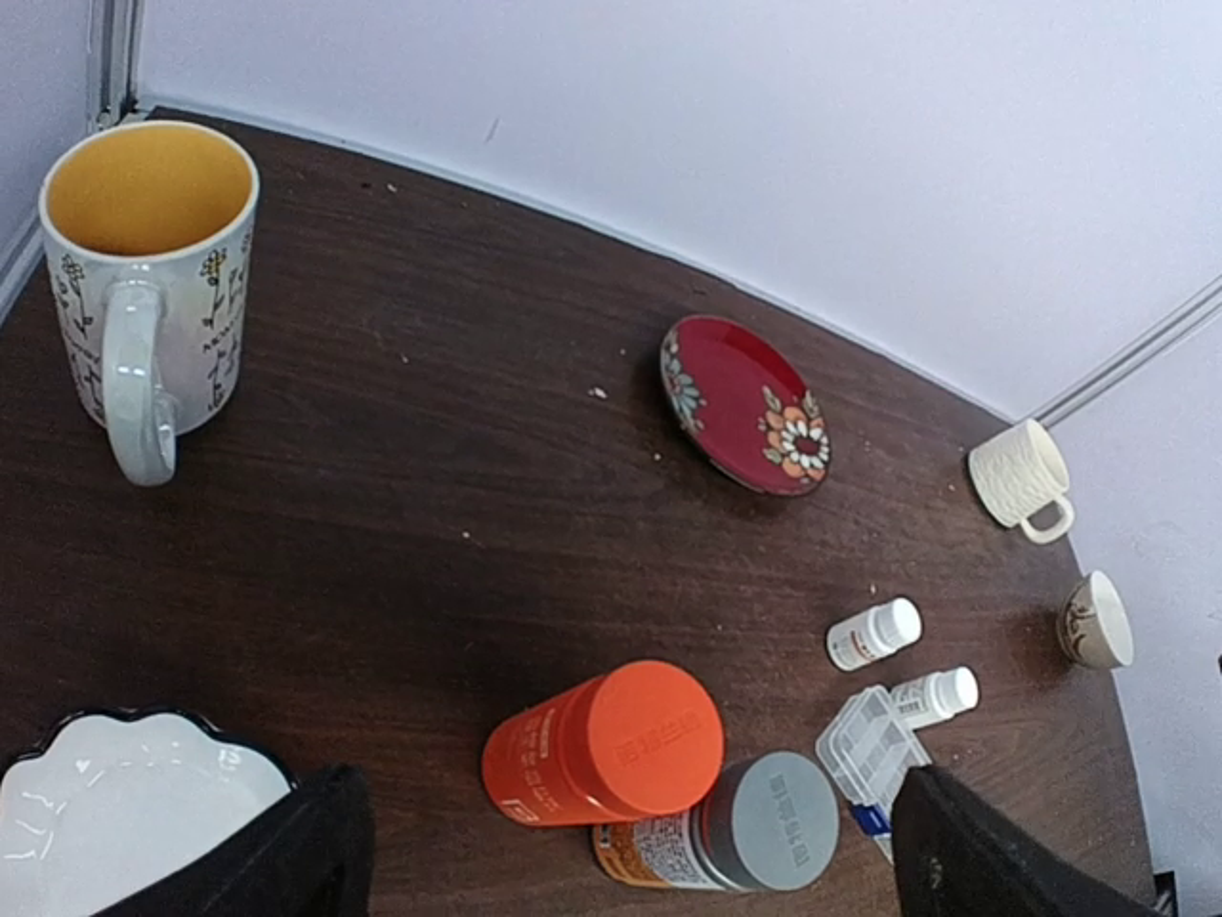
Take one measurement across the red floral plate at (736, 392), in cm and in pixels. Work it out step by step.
True size: about 15.6 cm
Edges: (676, 324), (814, 487)
Size in the image = sqrt((814 - 676)^2 + (487 - 324)^2) = 214 px
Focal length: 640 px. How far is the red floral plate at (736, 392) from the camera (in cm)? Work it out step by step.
Depth = focal length * true size / size in the image = 640 * 15.6 / 214 = 46.7 cm
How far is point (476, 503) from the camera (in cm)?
32.6
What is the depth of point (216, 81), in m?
0.356
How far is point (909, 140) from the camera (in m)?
0.479
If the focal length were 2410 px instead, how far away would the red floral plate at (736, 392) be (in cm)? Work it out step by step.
Depth = focal length * true size / size in the image = 2410 * 15.6 / 214 = 175.7 cm
